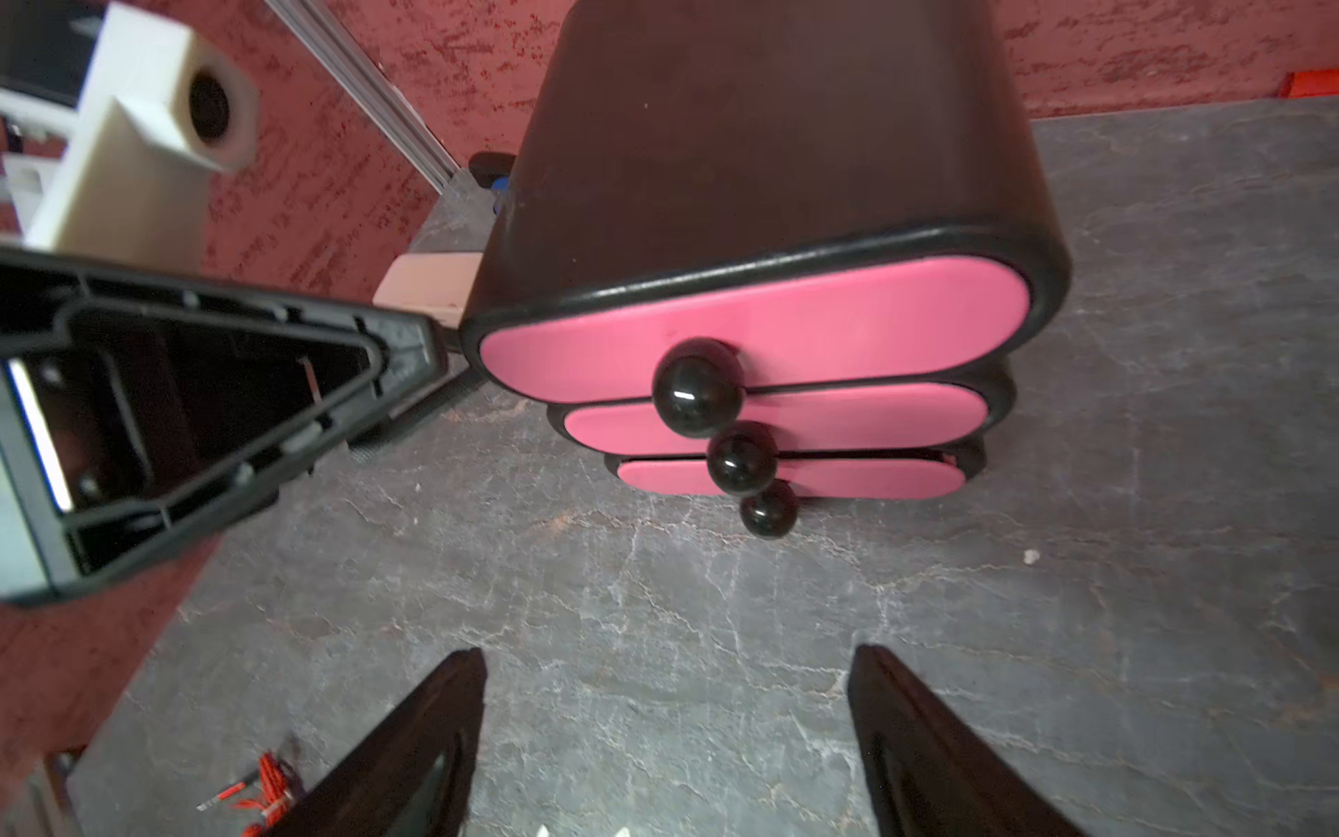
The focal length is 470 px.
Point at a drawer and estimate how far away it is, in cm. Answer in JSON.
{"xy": [760, 144], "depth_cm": 14.1}
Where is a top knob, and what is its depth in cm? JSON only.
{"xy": [697, 388], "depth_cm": 14.2}
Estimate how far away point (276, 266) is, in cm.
54.3
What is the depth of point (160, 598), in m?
0.504
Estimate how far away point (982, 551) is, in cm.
23.3
